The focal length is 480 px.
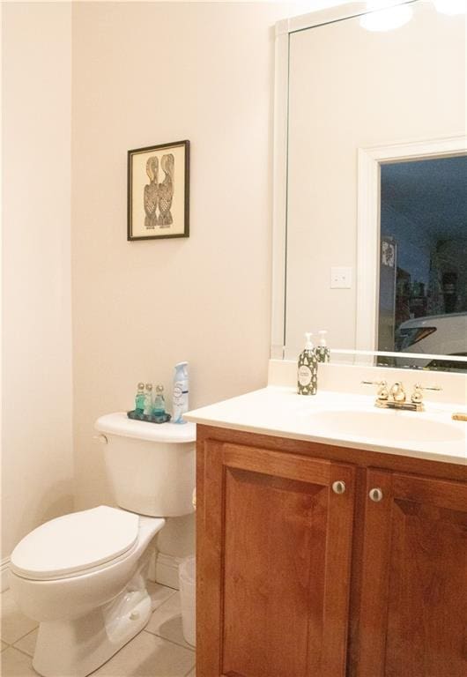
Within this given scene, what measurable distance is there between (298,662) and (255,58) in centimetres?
181

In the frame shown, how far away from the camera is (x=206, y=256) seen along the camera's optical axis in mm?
1784

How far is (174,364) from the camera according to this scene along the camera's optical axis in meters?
1.88

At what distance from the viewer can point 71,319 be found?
7.02 feet

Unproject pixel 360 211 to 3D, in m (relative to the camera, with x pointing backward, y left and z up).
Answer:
(-1.54, -0.41, 0.41)

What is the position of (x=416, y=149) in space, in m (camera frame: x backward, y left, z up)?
(-1.44, -0.55, 0.57)

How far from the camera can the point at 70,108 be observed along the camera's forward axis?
209cm

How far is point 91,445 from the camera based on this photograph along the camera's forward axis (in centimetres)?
213

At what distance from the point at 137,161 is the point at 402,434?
144 centimetres

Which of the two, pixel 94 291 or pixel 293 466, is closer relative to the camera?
pixel 293 466

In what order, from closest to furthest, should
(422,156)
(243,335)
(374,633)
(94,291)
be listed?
(374,633), (422,156), (243,335), (94,291)

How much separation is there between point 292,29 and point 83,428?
177 centimetres

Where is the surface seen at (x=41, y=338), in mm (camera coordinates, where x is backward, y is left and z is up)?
(-2012, 809, -2)

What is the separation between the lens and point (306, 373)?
1524 millimetres

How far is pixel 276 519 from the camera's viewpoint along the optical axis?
1122 millimetres

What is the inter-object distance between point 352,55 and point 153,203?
0.87 meters

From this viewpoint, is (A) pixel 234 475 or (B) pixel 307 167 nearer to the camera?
(A) pixel 234 475

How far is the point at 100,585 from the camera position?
1370 mm

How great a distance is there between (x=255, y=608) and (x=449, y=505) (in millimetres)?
549

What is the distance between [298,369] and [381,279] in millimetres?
391

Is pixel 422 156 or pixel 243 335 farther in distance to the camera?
pixel 243 335

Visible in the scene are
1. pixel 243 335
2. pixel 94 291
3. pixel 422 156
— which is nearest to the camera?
pixel 422 156

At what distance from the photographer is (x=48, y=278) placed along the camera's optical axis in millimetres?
2033
